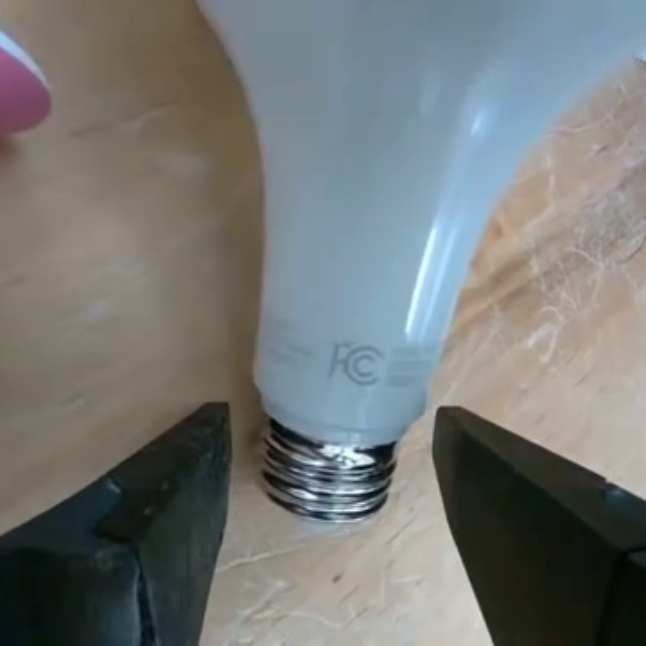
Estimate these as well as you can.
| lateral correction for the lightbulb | right |
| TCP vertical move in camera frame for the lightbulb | up |
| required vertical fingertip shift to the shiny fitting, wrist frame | down 0.4 centimetres |
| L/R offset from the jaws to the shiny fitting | right 0.1 centimetres |
